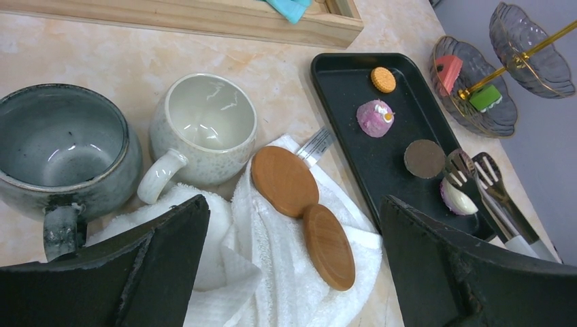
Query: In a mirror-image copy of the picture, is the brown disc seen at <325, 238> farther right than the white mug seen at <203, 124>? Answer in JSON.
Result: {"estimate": "no"}
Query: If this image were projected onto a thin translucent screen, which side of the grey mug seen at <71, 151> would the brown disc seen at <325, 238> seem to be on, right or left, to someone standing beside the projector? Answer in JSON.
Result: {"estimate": "right"}
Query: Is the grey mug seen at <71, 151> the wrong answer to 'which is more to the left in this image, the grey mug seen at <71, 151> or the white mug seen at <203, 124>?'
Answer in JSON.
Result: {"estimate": "no"}
